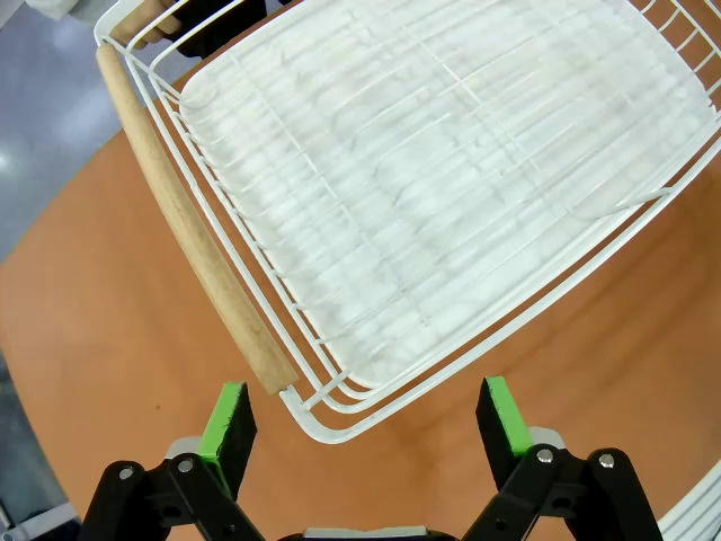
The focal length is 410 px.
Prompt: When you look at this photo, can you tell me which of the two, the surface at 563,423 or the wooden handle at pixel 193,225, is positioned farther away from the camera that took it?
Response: the surface at 563,423

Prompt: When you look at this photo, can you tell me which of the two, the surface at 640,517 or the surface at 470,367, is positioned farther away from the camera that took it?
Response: the surface at 470,367

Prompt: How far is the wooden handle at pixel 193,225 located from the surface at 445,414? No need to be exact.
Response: around 21cm

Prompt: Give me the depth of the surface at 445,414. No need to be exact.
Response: around 27cm

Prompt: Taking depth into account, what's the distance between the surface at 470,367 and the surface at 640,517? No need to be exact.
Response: around 20cm

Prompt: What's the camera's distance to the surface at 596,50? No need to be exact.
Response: around 29cm

